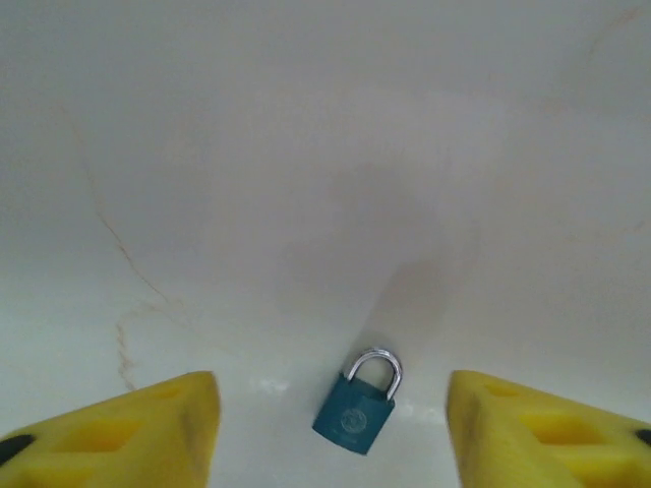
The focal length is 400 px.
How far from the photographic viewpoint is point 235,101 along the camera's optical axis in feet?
0.496

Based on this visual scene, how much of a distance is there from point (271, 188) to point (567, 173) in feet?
0.356

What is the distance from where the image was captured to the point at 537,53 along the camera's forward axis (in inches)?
5.46

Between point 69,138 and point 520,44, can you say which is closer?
point 520,44

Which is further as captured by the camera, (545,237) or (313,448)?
(313,448)

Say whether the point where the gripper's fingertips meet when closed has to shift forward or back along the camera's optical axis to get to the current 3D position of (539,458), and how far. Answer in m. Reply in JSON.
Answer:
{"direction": "back", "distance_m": 0.036}

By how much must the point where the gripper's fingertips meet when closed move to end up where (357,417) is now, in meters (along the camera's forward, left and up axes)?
(0.058, -0.010, -0.031)

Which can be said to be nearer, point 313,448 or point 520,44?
point 520,44

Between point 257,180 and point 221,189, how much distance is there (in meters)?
0.015

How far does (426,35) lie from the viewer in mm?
141

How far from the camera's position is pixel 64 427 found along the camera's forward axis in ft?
0.220

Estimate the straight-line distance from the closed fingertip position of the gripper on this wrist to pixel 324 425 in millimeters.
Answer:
70

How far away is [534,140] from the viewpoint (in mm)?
142

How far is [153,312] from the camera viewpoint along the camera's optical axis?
16.6 cm

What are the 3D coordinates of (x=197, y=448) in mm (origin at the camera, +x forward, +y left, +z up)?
(82, 26, -42)

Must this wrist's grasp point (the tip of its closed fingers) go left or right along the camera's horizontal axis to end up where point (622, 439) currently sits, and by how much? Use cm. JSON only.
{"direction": "right", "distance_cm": 4.4}

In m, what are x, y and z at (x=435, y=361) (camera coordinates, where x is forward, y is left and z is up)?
(0.156, -0.043, -0.046)

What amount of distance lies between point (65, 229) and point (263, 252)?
0.278ft

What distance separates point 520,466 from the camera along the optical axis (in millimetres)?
60

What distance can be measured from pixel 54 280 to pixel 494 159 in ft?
0.605

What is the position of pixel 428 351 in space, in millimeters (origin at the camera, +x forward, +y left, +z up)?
(156, -40, -42)

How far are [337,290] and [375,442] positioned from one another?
6.6 centimetres

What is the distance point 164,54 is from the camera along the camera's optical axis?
0.151 m

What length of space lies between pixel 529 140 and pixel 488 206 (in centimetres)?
2.7

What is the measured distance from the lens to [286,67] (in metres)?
0.148
